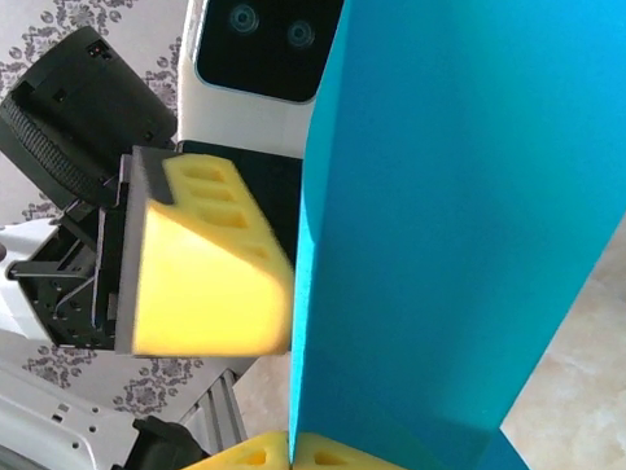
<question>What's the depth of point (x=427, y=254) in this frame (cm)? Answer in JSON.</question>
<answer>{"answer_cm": 8.7}</answer>
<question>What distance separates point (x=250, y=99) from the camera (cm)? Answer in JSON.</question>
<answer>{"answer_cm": 16.3}</answer>
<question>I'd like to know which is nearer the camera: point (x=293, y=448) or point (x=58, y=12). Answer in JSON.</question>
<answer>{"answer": "point (x=293, y=448)"}</answer>
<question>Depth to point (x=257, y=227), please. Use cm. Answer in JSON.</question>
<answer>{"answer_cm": 11.2}</answer>
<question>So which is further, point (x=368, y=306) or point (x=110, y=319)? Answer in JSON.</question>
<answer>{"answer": "point (x=110, y=319)"}</answer>
